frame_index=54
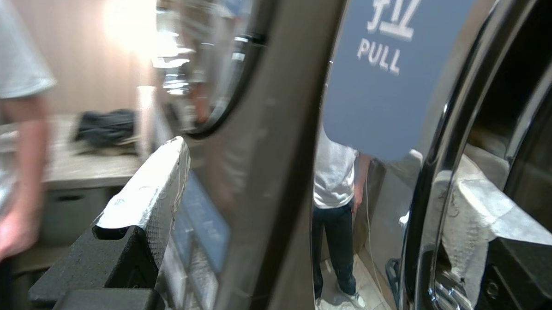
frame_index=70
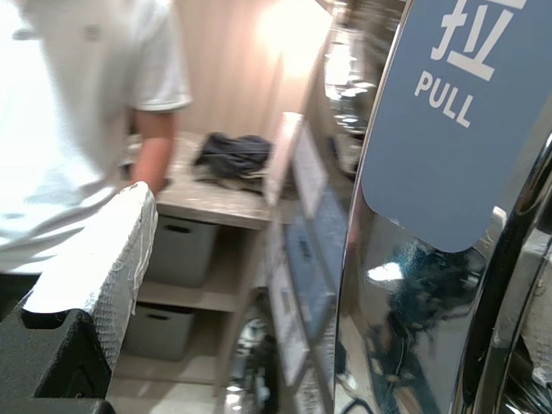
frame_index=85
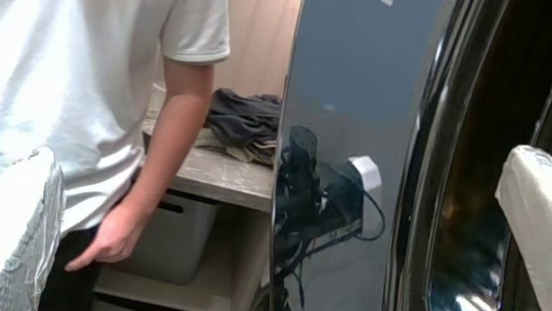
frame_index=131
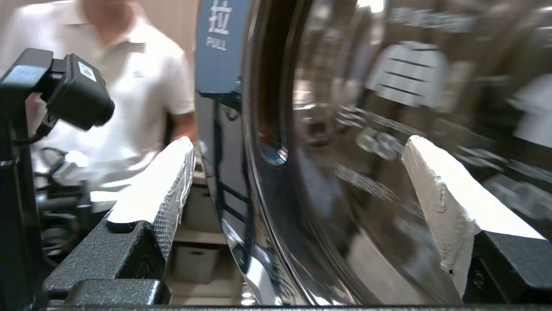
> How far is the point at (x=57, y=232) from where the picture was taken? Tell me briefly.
The point at (x=57, y=232) is at a depth of 52.4 centimetres.
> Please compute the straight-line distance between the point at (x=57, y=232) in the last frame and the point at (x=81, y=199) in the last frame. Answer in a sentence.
The point at (x=57, y=232) in the last frame and the point at (x=81, y=199) in the last frame sit about 7.1 centimetres from each other.
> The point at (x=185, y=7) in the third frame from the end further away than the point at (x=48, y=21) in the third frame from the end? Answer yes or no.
yes
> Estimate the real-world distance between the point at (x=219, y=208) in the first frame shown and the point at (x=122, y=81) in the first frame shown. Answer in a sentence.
The point at (x=122, y=81) in the first frame shown lies at a distance from the point at (x=219, y=208) in the first frame shown of about 118.1 centimetres.
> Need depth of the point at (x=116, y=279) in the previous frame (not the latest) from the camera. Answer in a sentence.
Measured from the camera, the point at (x=116, y=279) in the previous frame (not the latest) is 158.1 centimetres away.
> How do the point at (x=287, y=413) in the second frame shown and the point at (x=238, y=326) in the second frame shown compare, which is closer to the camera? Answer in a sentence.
Comparing the point at (x=287, y=413) in the second frame shown and the point at (x=238, y=326) in the second frame shown, the smaller distance from the camera belongs to the point at (x=287, y=413) in the second frame shown.
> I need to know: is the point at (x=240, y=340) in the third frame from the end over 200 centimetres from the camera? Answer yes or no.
no
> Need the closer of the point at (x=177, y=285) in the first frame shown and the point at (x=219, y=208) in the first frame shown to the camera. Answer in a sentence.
Of the point at (x=177, y=285) in the first frame shown and the point at (x=219, y=208) in the first frame shown, the lower depth value goes to the point at (x=219, y=208) in the first frame shown.
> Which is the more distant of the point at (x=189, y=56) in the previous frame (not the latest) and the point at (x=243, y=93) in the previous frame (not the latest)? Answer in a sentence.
Given the point at (x=189, y=56) in the previous frame (not the latest) and the point at (x=243, y=93) in the previous frame (not the latest), the farther one from the lens is the point at (x=243, y=93) in the previous frame (not the latest).
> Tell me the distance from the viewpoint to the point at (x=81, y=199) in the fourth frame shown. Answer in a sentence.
The camera sees the point at (x=81, y=199) in the fourth frame shown at a depth of 54.3 centimetres.
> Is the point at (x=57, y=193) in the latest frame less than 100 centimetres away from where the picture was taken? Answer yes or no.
yes
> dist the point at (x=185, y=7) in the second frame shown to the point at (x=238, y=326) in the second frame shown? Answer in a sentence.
The point at (x=185, y=7) in the second frame shown and the point at (x=238, y=326) in the second frame shown are 102.1 centimetres apart.
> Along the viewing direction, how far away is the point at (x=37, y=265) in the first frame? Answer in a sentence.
In camera coordinates, the point at (x=37, y=265) in the first frame has a depth of 115.2 centimetres.
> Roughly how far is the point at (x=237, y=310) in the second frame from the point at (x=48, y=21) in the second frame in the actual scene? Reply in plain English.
Straight-line distance, the point at (x=237, y=310) in the second frame to the point at (x=48, y=21) in the second frame: 106.3 centimetres.
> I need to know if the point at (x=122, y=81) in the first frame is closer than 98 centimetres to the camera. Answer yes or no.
no
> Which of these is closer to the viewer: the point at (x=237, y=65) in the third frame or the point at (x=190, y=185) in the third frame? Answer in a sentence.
Between the point at (x=237, y=65) in the third frame and the point at (x=190, y=185) in the third frame, the one more in the foreground is the point at (x=190, y=185) in the third frame.
